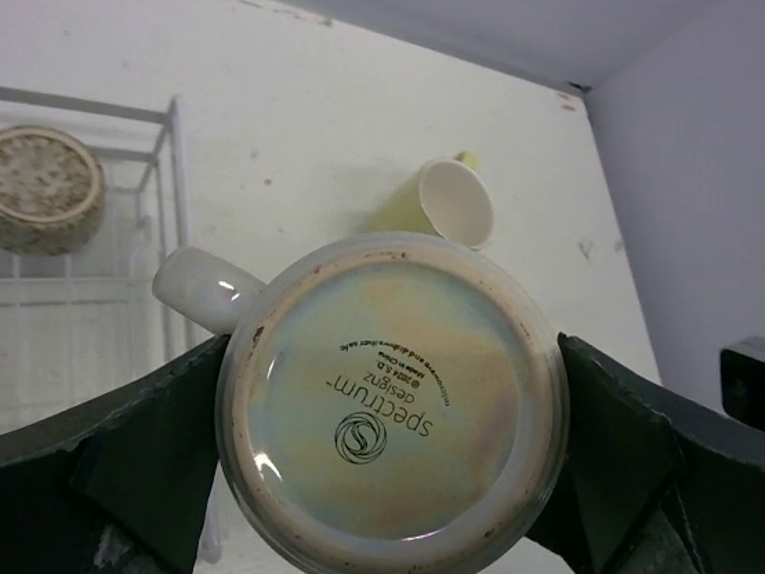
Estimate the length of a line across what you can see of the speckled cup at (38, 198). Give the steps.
Actual size ≈ 7.3 cm
Opposite edges: (38, 127), (38, 254)
Size in pixels = 254 − 127 = 127 px
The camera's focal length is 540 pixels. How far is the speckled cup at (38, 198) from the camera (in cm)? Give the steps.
Depth = focal length × actual size / size in pixels = 540 × 7.3 / 127 = 31.0 cm
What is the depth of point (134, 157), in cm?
37.2
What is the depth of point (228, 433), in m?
0.12
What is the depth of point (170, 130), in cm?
33.6
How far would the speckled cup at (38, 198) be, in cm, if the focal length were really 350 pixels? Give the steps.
Depth = focal length × actual size / size in pixels = 350 × 7.3 / 127 = 20.1 cm
